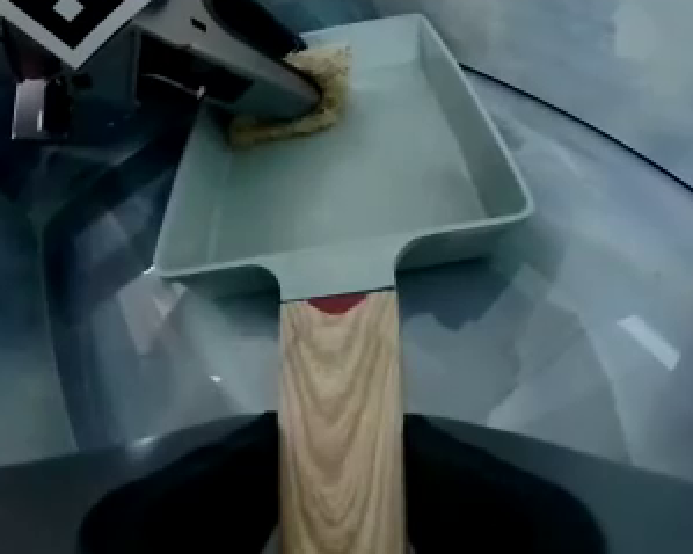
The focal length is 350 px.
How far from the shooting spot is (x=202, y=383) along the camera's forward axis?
6.01 inches

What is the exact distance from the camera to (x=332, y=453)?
0.300 ft

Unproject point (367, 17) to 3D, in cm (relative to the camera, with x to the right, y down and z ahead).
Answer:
(1.9, -23.4, 26.9)

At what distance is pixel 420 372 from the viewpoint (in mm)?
140

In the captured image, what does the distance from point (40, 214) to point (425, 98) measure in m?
0.321

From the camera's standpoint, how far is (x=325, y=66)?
0.191 meters

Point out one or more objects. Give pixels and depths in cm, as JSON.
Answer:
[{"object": "scrubber", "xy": [330, 89], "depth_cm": 20.3}, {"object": "handle", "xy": [341, 504], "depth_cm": 8.3}]

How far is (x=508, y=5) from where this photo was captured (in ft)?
0.540

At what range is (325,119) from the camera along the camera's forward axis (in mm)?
215

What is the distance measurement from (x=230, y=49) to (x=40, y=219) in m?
0.232

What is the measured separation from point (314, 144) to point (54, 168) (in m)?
0.209

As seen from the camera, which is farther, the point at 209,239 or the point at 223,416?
the point at 209,239

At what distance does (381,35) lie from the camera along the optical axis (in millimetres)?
227

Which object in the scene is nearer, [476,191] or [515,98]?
[476,191]

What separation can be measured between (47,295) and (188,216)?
0.134 metres

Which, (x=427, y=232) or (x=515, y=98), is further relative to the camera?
(x=515, y=98)

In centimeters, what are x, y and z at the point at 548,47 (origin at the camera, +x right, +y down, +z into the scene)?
(12.0, -13.5, 16.6)

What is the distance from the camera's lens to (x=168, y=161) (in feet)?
0.794
